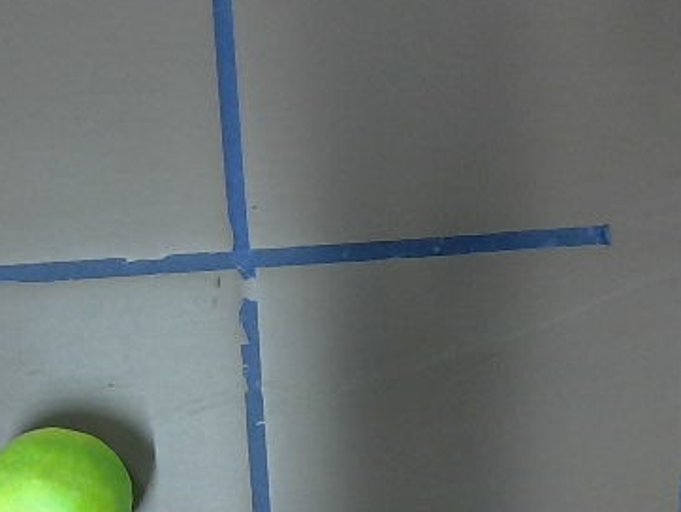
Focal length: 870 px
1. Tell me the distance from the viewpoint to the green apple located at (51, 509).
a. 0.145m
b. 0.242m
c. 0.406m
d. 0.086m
c.
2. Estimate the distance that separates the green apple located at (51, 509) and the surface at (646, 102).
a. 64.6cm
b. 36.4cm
b.
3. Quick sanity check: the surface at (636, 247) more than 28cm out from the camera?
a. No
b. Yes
b.
